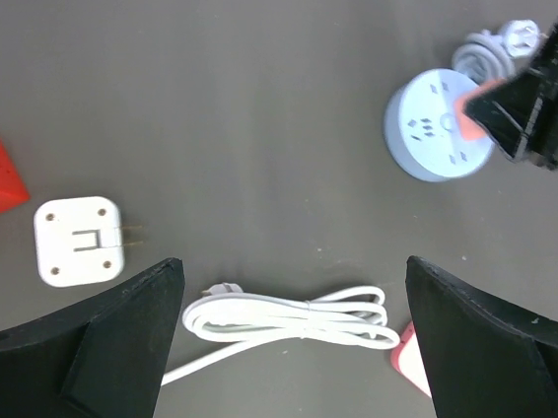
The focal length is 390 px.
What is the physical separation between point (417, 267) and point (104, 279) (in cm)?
24.1

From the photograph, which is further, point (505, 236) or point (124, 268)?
point (505, 236)

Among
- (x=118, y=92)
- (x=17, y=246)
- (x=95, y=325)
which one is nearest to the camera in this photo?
(x=95, y=325)

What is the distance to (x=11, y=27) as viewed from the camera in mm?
308

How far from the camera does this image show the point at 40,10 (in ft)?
1.03

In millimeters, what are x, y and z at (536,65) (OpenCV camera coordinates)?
(167, -93, 243)

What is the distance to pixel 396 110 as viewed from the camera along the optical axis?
1.129 feet

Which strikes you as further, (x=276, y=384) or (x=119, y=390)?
(x=276, y=384)

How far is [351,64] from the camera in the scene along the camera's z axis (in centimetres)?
36.3

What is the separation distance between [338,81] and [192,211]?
179 mm

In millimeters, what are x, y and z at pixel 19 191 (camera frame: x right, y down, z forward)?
(-189, -12, 284)

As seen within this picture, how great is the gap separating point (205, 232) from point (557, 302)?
14.45 inches

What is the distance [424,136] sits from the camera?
340mm

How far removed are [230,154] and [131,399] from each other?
0.25 metres

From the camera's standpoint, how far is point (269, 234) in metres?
0.33

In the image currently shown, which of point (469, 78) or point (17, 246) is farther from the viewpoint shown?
point (469, 78)

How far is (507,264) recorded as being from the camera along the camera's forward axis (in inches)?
14.93

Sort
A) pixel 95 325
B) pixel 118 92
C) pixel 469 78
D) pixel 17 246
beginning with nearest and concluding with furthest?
pixel 95 325 → pixel 17 246 → pixel 118 92 → pixel 469 78

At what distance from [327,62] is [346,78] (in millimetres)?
23

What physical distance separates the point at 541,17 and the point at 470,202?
0.750ft

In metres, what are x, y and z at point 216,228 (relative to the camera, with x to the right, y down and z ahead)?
(-0.052, 0.016, 0.326)

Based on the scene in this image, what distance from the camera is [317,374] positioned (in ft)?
1.09

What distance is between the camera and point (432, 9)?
1.268 ft
